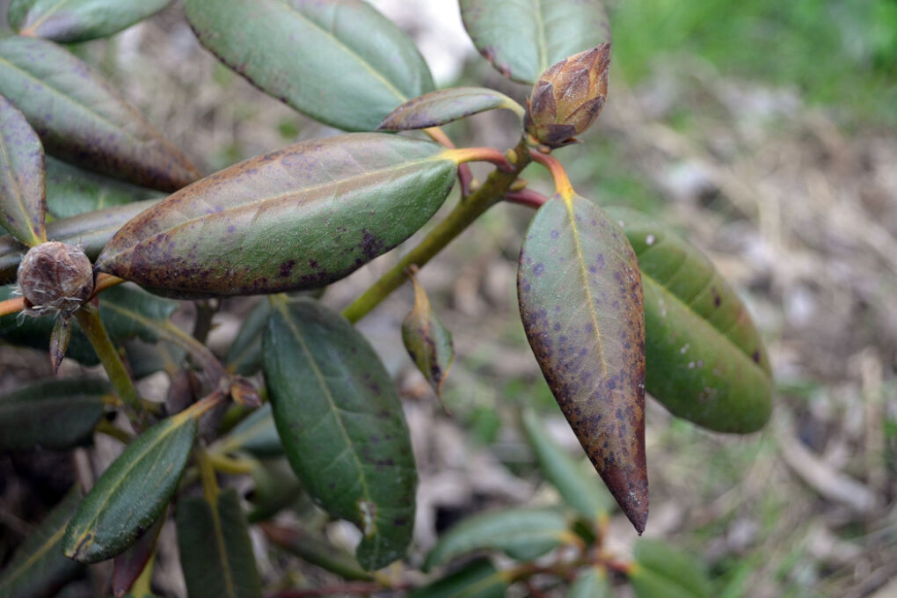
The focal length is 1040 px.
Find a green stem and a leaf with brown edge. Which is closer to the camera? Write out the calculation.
Green stem: pixel (441, 234), depth ≈ 26.8 cm
Leaf with brown edge: pixel (284, 216), depth ≈ 21.9 cm
Depths: 21.9 < 26.8
Closer: leaf with brown edge
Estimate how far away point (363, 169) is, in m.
0.230
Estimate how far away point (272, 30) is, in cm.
27.2
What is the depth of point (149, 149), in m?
0.271
